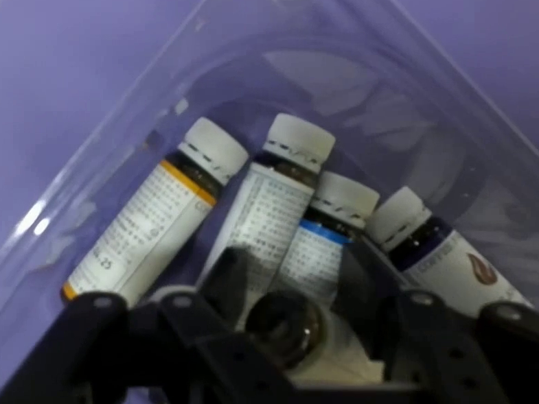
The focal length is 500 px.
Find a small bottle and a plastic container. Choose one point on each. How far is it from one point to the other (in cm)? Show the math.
Small bottle: at (345, 199), depth ≈ 17.1 cm
Plastic container: at (296, 44), depth ≈ 18.2 cm
Offset in the image plane ≈ 5.8 cm
Depth offset = 18.2 - 17.1 = 1.1 cm
Total distance = √(offset in the image plane² + depth offset²) = √(5.8² + 1.1²) = 5.9 cm
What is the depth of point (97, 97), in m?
0.177
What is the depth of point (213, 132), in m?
0.160
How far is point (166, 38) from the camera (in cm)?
17.6
